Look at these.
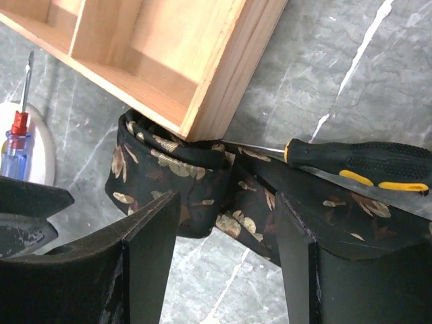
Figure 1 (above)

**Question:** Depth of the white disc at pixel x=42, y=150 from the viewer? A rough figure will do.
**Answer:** 31 cm

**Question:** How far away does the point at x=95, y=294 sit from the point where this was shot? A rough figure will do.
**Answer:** 6 cm

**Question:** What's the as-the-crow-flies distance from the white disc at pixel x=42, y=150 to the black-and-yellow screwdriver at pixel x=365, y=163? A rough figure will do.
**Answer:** 30 cm

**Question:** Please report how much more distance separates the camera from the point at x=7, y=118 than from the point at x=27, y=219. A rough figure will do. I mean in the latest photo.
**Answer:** 14 cm

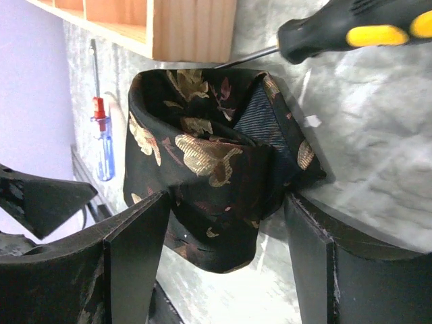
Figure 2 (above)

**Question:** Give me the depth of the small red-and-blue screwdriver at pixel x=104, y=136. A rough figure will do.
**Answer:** 35 cm

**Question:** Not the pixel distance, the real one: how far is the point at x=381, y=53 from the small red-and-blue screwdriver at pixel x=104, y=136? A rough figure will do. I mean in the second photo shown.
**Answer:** 31 cm

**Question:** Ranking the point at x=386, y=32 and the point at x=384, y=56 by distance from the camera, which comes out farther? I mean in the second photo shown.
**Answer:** the point at x=384, y=56

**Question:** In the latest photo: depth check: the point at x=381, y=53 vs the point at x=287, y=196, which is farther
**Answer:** the point at x=287, y=196

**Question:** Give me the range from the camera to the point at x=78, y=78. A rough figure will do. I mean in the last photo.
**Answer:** 49 cm

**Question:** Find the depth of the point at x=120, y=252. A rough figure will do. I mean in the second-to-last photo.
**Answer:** 8 cm

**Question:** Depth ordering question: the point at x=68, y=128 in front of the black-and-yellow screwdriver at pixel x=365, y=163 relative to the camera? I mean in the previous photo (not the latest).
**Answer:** nope

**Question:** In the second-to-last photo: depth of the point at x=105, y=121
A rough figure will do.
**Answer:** 27 cm

